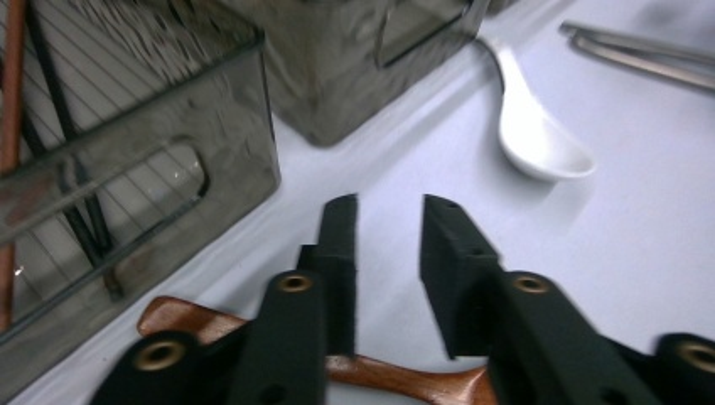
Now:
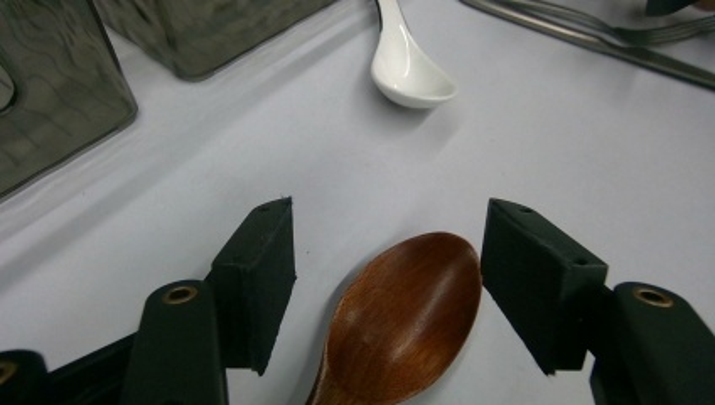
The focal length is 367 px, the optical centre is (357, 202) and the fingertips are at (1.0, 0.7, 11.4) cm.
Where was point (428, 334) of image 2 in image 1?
out of view
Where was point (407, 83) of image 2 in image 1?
[539, 155]
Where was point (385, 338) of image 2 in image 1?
out of view
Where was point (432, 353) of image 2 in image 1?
out of view
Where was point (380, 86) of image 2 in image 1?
[510, 156]
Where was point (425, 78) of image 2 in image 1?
[559, 151]
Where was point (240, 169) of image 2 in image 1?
[377, 242]
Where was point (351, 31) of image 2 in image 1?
[469, 88]
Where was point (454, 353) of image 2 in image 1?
out of view
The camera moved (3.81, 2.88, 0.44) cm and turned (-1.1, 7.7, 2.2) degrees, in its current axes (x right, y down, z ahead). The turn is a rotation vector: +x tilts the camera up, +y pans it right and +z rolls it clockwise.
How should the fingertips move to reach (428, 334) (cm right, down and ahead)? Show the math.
Same point in image 1: out of view, so can't triangulate
Estimated depth ≈ 12.2 cm
Right of the camera = (x − centre x) × depth ÷ focal length = (428 − 357) × 12.2 ÷ 367 = 2.4 cm
Down from the camera = (y − centre y) × depth ÷ focal length = (334 − 202) × 12.2 ÷ 367 = 4.4 cm
From the fingertips = (right, down, depth) − fingertips = (2.4, 4.4, 12.2) − (1.0, 0.7, 11.4) = (1.4, 3.7, 0.8) cm
If I closed now, would that point be between the fingertips? no
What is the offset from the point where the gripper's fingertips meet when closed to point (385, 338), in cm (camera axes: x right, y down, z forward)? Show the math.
Same point in image 1: out of view, so can't triangulate
Estimated depth ≈ 11.9 cm
Right of the camera = (x − centre x) × depth ÷ focal length = (385 − 357) × 11.9 ÷ 367 = 0.9 cm
Down from the camera = (y − centre y) × depth ÷ focal length = (338 − 202) × 11.9 ÷ 367 = 4.4 cm
From the fingertips = (right, down, depth) − fingertips = (0.9, 4.4, 11.9) − (1.0, 0.7, 11.4) = (-0.1, 3.7, 0.5) cm
If I closed now, would that point be between the fingertips? no
